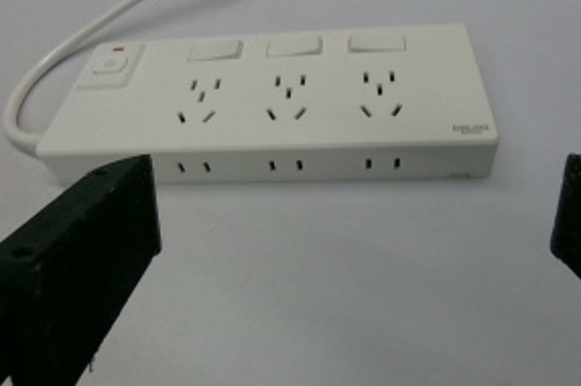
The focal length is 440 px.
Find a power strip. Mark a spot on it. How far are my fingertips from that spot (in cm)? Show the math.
Where the fingertips would meet: at (349, 167), depth ≈ 11.2 cm
Power strip: at (352, 104), depth ≈ 20.7 cm
Ahead = object depth - fingertip depth = 20.7 - 11.2 = 9.5 cm
Right of the fingertips ≈ 0.9 cm
Down from the fingertips ≈ -2.4 cm
Distance = √(ahead² + right² + down²) = √(9.5² + 0.9² + (-2.4)²) = 9.8 cm
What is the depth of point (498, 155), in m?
0.209
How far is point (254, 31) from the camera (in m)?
0.297
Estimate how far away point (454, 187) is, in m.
0.200
